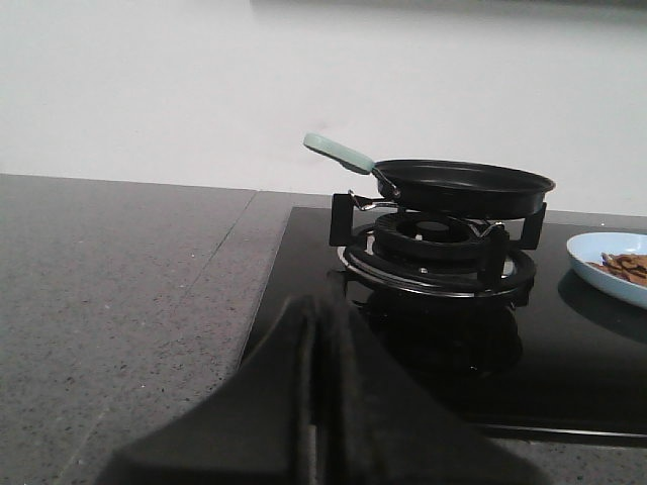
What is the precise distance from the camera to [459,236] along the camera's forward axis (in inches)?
17.38

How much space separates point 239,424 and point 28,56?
2.614 ft

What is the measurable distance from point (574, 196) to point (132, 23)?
2.228 ft

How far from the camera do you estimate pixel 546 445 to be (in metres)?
0.25

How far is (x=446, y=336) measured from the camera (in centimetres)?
34.4

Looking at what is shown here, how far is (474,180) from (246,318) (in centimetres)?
29.8

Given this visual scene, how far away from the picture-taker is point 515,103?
705mm

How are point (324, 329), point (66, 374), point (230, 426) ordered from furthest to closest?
point (66, 374), point (324, 329), point (230, 426)

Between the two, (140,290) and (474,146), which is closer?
(140,290)

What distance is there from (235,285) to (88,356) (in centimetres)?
13.2

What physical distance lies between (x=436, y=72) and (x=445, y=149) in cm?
10.9

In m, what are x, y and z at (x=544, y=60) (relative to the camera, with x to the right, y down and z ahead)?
(0.302, -0.220, 0.686)

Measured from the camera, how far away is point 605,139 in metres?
0.72

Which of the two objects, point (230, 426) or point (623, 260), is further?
point (623, 260)

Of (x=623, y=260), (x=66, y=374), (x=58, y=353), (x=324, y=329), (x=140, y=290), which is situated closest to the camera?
(x=324, y=329)

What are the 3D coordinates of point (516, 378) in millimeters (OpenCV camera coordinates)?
(115, 95, 300)

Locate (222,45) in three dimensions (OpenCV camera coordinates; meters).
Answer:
(-0.140, -0.241, 0.690)

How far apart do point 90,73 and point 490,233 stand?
0.60 m

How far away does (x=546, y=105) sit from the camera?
704mm

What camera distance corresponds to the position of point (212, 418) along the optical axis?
0.208 feet

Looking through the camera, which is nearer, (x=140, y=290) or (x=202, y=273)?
(x=140, y=290)

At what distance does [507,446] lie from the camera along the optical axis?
248 millimetres

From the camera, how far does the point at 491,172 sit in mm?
522
